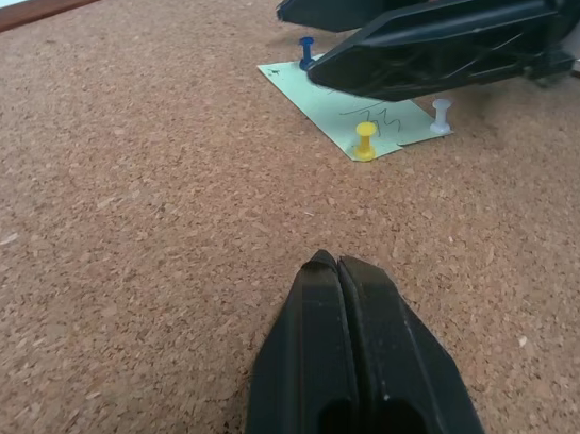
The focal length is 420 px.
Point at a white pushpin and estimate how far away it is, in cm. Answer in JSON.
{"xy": [443, 113], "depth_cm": 15.9}
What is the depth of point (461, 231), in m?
0.128
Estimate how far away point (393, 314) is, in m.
0.073
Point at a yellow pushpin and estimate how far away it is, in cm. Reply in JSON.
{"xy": [366, 136], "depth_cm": 14.3}
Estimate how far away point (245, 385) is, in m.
0.089
